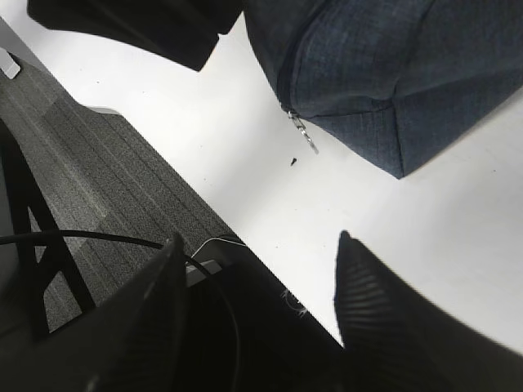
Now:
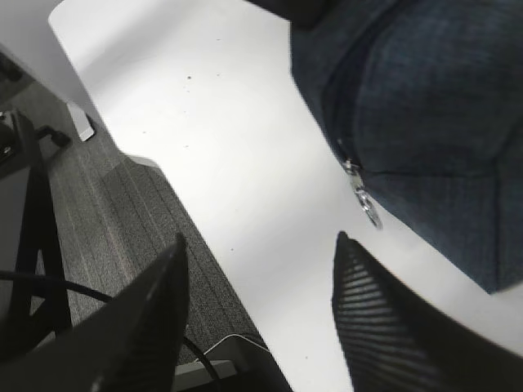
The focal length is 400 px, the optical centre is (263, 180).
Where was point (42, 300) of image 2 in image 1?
[44, 247]
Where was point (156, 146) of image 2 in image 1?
[114, 96]
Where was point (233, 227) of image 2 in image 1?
[203, 161]
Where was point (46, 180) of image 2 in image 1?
[17, 144]
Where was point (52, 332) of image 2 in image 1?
[59, 272]
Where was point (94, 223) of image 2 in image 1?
[49, 163]
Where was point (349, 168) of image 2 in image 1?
[290, 116]
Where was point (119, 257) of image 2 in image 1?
[85, 191]
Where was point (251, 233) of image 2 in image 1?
[220, 164]
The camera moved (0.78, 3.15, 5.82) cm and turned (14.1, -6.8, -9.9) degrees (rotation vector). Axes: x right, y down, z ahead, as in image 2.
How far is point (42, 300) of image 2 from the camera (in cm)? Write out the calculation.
Match in image 1: (44, 247)
Lens distortion: small
Without the rotation = (44, 247) rotated by (-14.1, 6.8, 9.9) degrees = (75, 311)
Disparity in x = 75 - 42 = 33 px
Pixels from centre = 75 - 263 = -188 px
Depth = (focal length × move right - pixels from centre × move ahead) / disparity = (400 × 0.78 - (-188) × 5.82) / 33 = (312 - (-1094.16)) / 33 = 1406.16 / 33 = 42.6 cm
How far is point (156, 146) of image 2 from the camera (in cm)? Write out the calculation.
Match in image 1: (114, 96)
Lens distortion: small
Without the rotation = (114, 96) rotated by (-14.1, 6.8, 9.9) degrees = (176, 178)
Disparity in y = 178 - 146 = 32 px
Pixels from centre = 178 - 180 = -2 px
Depth = (focal length × move down - pixels from centre × move ahead) / disparity = (400 × 3.15 - (-2) × 5.82) / 32 = (1260 - (-11.64)) / 32 = 1271.64 / 32 = 39.7 cm
